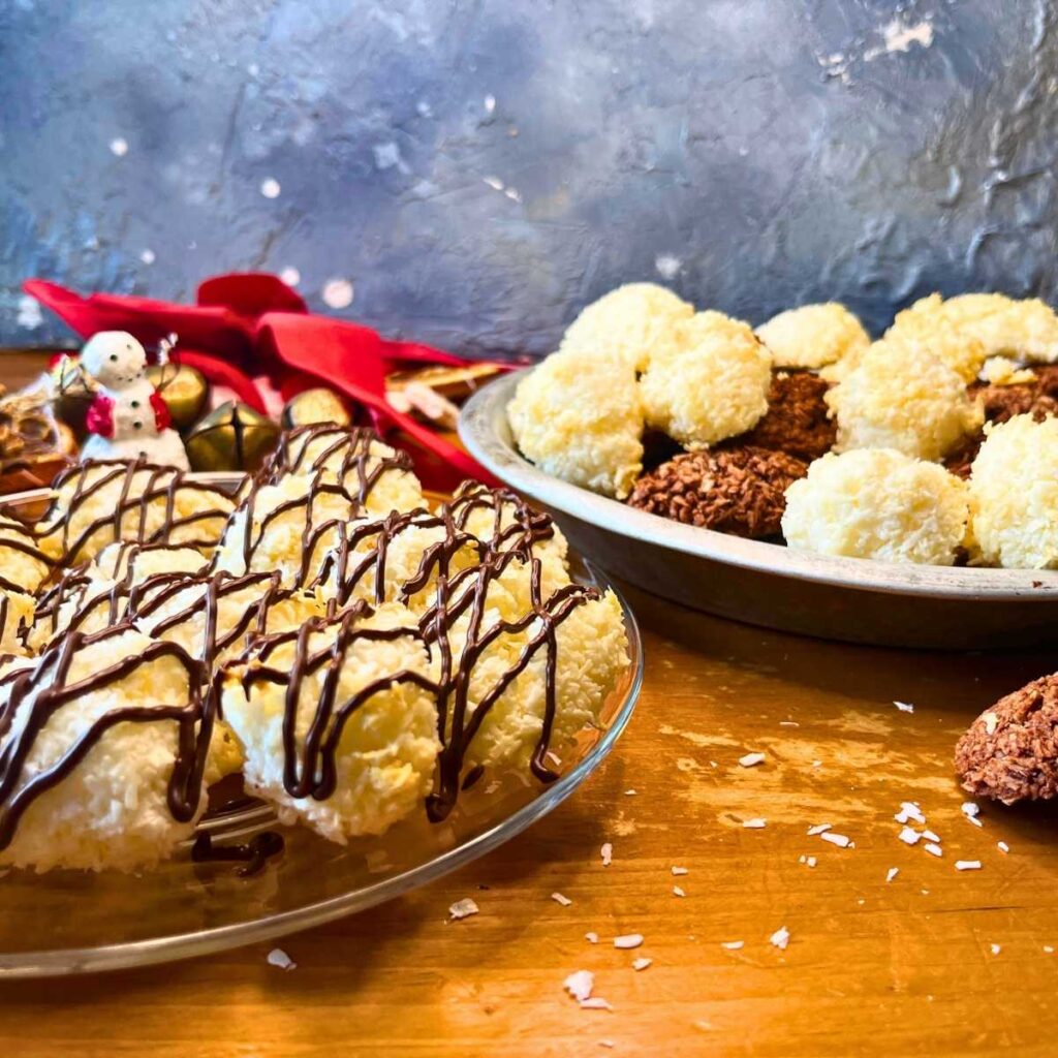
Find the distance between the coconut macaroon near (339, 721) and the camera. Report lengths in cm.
34.7 centimetres
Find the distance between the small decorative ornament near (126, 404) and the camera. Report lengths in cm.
49.4 centimetres
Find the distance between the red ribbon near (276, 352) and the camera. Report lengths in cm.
61.1 centimetres
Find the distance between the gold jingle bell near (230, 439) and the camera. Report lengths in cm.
52.4 centimetres
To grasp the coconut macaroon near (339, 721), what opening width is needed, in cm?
4.4 centimetres
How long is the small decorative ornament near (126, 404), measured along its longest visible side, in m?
0.042 metres
